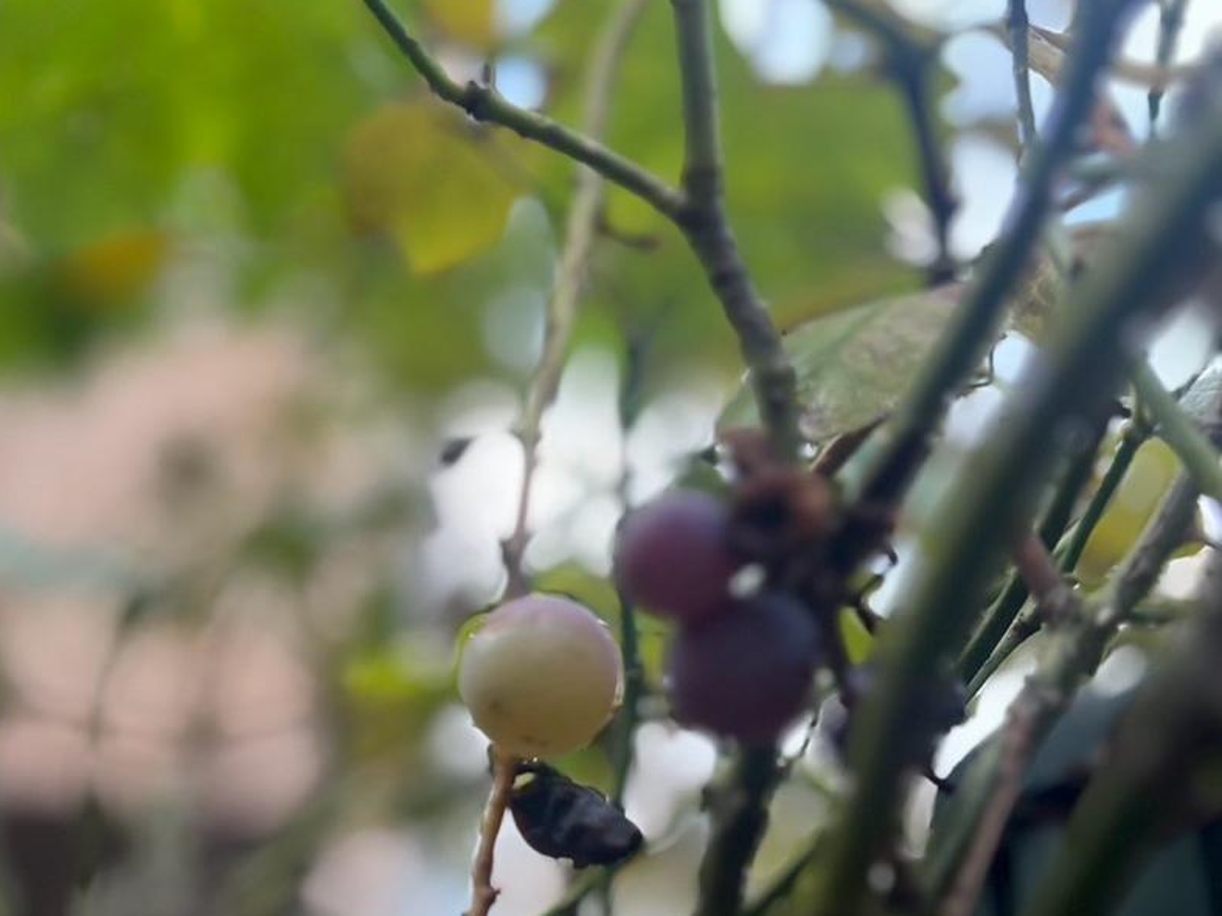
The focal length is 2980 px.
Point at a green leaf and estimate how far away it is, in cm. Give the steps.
Position in the image: (857, 360)
Opposite edges: (721, 426), (958, 295)
Apparent size = sqrt((958 - 721)^2 + (426 - 295)^2) = 271 px
Actual size: about 2.8 cm
Depth = focal length * actual size / apparent size = 2980 * 2.8 / 271 = 30.8 cm
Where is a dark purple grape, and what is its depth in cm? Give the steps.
Position in the image: (746, 668)
Opposite edges: (680, 724), (811, 615)
Apparent size = sqrt((811 - 680)^2 + (724 - 615)^2) = 170 px
Actual size: about 1.3 cm
Depth = focal length * actual size / apparent size = 2980 * 1.3 / 170 = 22.8 cm
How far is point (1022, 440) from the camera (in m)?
0.202
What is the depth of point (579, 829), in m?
0.277
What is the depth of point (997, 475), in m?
0.203
